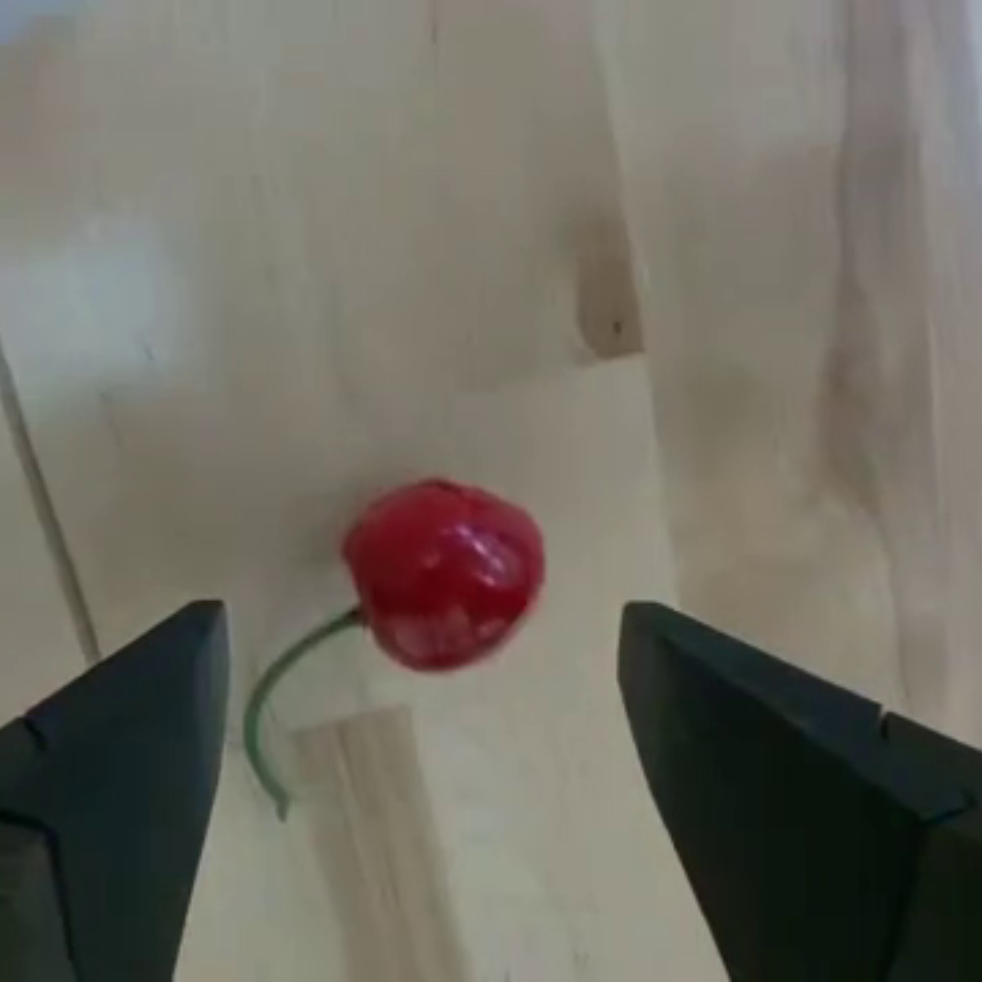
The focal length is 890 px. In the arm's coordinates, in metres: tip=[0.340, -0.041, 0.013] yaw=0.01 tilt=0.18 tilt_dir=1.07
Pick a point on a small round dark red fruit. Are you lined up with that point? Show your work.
Small round dark red fruit: at (443, 544)
Where the gripper would land: (440, 617)
Offset right in the image ≈ 0.000 m
Offset up in the image ≈ 0.010 m
Image right, in the arm's axes = (cos(yaw), sin(yaw)) = (cos(0.01), sin(0.01)) = (1.000, 0.010)
Image up, in the arm's axes = (-sin(yaw), cos(yaw)) = (-0.010, 1.000)
Move = offset right · image right + offset up · image up = 0.000 · (1.000, 0.010) + 0.010 · (-0.010, 1.000) = (0.000, 0.010) m
New position = tip + move = (0.340, -0.041) + (0.000, 0.010) = (0.340, -0.031) m
Distance to move = √(0.000² + 0.010²) = 0.010 m
Lined up (within 0.02 m)? 0.010 < 0.02, so yes
